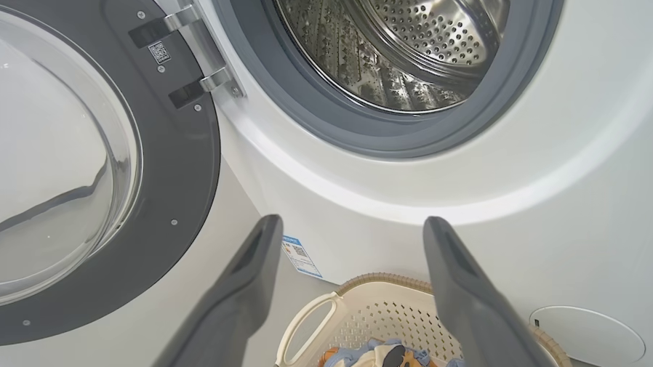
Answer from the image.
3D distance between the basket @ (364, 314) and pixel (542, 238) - 25.1 cm
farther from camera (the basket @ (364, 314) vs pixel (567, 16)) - The basket @ (364, 314)
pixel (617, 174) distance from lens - 23.3 cm
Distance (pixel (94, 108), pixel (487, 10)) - 53.3 cm
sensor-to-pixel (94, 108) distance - 36.3 cm
